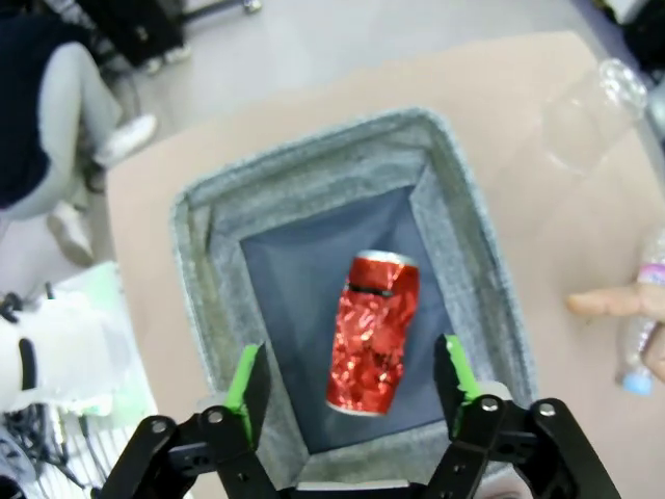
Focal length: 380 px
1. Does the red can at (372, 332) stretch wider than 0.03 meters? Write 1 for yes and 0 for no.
1
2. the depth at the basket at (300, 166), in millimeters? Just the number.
314
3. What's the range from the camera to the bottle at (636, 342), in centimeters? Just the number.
27.7
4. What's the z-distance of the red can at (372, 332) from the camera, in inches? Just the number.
11.1
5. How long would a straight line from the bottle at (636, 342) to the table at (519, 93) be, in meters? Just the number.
0.283
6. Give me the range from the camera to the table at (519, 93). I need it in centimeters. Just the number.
34.5
